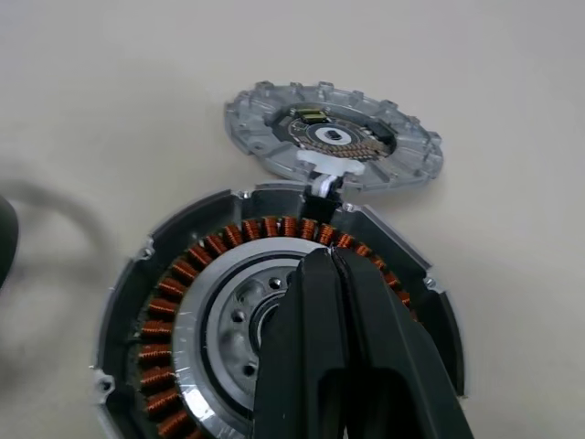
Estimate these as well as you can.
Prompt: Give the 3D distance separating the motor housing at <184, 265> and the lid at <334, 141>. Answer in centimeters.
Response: 8 cm.

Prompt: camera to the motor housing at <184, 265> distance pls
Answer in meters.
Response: 0.10 m.

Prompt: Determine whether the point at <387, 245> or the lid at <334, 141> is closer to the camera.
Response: The point at <387, 245>.

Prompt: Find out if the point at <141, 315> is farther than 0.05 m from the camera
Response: Yes.

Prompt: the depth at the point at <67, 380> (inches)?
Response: 4 in.

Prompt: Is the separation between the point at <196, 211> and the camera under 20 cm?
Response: Yes.

